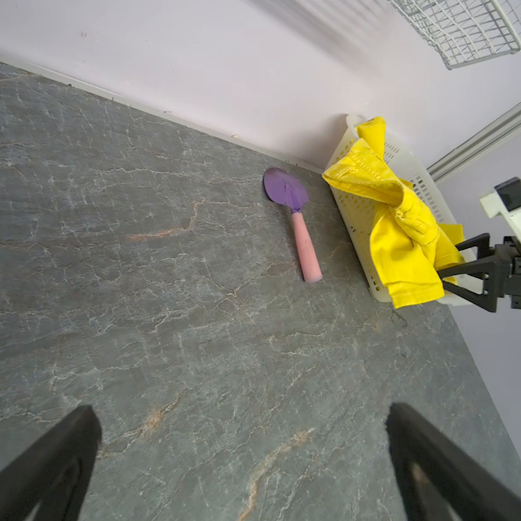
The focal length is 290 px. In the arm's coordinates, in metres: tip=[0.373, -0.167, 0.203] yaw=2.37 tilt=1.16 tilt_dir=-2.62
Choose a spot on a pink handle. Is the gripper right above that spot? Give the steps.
Pink handle: at (311, 272)
Going straight down, the gripper lands at: (108, 454)
Gap right in the picture ≈ 0.224 m
Gap up in the picture ≈ 0.211 m
Picture right, in the arm's axes = (cos(yaw), sin(yaw)) = (cos(2.37), sin(2.37)) = (-0.717, 0.697)
Picture up, in the arm's axes = (-sin(yaw), cos(yaw)) = (-0.697, -0.717)
Move = gap right * picture right + gap up * picture up = 0.224 * (-0.717, 0.697) + 0.211 * (-0.697, -0.717) = (-0.308, 0.005) m
New position = tip + move = (0.373, -0.167) + (-0.308, 0.005) = (0.065, -0.162) m
Distance to move = sqrt((-0.308)^2 + 0.005^2) = 0.308 m
Lined up (within 0.02 m)? 0.308 >= 0.02, so no
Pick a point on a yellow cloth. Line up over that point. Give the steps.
Yellow cloth: at (412, 246)
Going straight down, the gripper lands at: (108, 454)
Gap right in the picture ≈ 0.309 m
Gap up in the picture ≈ 0.221 m
Picture right, in the arm's axes = (cos(yaw), sin(yaw)) = (cos(2.37), sin(2.37)) = (-0.717, 0.697)
Picture up, in the arm's axes = (-sin(yaw), cos(yaw)) = (-0.697, -0.717)
Move = gap right * picture right + gap up * picture up = 0.309 * (-0.717, 0.697) + 0.221 * (-0.697, -0.717) = (-0.376, 0.057) m
New position = tip + move = (0.373, -0.167) + (-0.376, 0.057) = (-0.003, -0.110) m
Distance to move = sqrt((-0.376)^2 + 0.057^2) = 0.380 m
Lined up before the move (within 0.02 m)? 0.380 >= 0.02, so no
